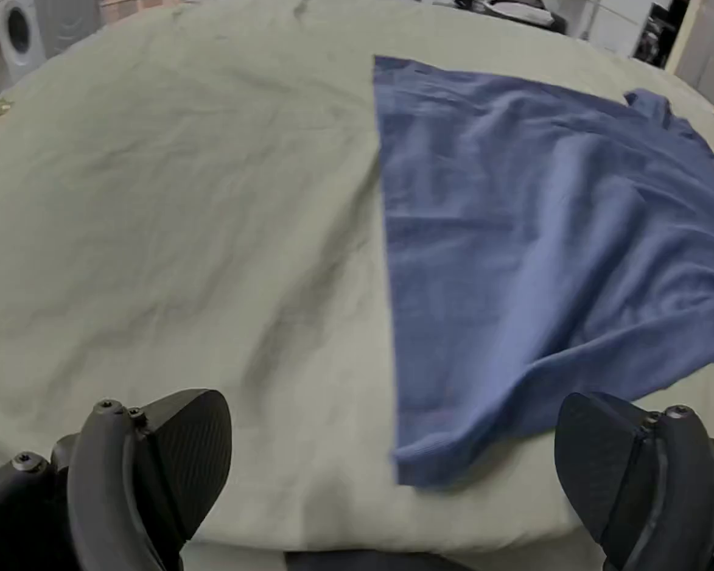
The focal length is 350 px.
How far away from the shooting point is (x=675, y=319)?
17.2 centimetres

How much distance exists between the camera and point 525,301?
18.0cm

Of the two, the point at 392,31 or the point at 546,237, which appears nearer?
the point at 546,237

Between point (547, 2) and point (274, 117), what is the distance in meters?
3.119

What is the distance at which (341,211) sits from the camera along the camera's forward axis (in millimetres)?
228

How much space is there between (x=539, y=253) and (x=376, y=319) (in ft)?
0.374

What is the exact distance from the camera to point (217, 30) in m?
0.483

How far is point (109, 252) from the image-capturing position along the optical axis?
20.1 cm

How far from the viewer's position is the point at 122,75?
37.3cm

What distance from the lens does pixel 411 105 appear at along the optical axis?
1.032ft

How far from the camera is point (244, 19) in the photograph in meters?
0.528

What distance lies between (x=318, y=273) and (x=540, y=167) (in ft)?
0.726

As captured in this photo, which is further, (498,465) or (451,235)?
(451,235)

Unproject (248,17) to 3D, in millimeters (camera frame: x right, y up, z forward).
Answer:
(-238, 524, 537)

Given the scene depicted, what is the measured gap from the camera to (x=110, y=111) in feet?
1.017

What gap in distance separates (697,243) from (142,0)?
6333mm

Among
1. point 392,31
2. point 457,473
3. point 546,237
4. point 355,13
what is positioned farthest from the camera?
point 355,13

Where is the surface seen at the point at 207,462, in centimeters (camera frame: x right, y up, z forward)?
(-4.3, -5.2, 8.7)

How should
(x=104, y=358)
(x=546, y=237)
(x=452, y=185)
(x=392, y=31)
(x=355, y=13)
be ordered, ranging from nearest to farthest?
(x=104, y=358) < (x=546, y=237) < (x=452, y=185) < (x=392, y=31) < (x=355, y=13)

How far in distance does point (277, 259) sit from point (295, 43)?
41.2cm

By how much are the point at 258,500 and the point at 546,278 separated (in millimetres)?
191

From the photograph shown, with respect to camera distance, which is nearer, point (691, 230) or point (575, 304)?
point (575, 304)

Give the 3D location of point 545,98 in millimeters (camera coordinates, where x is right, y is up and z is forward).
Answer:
(247, 243, 364)
